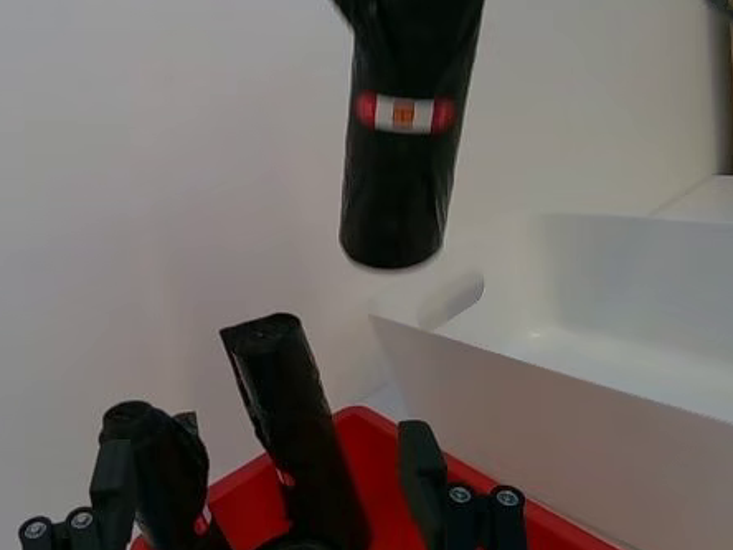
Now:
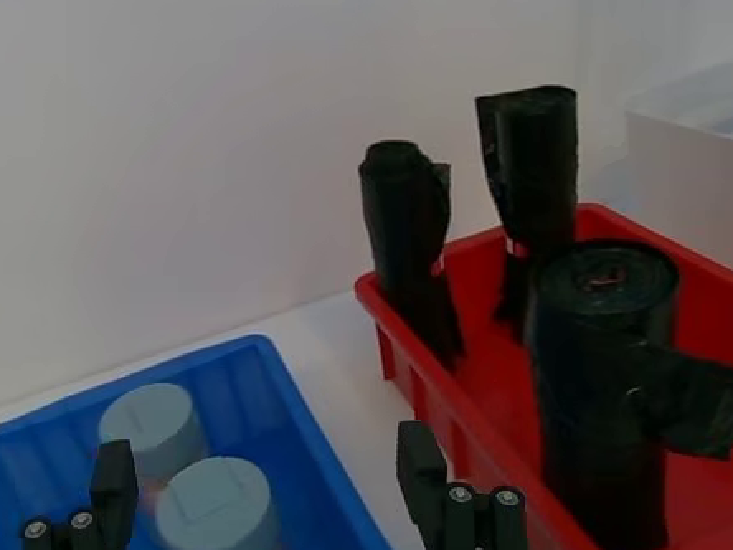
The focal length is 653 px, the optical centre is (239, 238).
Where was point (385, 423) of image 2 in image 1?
out of view
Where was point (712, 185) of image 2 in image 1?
[448, 378]
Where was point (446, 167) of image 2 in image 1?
[191, 415]
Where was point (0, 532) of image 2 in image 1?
out of view
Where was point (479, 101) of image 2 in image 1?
[222, 334]
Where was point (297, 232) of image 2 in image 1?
[82, 482]
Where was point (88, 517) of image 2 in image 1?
on the gripper
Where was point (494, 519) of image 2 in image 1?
on the gripper
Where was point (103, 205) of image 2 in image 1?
out of view
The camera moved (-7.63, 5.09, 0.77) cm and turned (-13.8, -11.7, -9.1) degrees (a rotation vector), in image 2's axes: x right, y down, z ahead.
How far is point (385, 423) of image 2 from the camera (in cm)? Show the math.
Same point in image 1: out of view, so can't triangulate
Depth ≈ 40.4 cm
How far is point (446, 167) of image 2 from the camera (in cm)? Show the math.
Same point in image 1: (191, 415)
Lens distortion: small
Without the rotation = (191, 415) rotated by (13.8, 11.7, 9.1) degrees = (310, 255)
Disparity in x = 310 − 446 = -136 px
Pixels from centre = 310 − 239 = 71 px
Depth = (focal length × move right − pixels from centre × move ahead) / disparity = (653 × (-7.63) − 71 × 0.77) / (-136) = (-4982.39 − 54.67) / (-136) = -5037.06 / (-136) = 37.0 cm
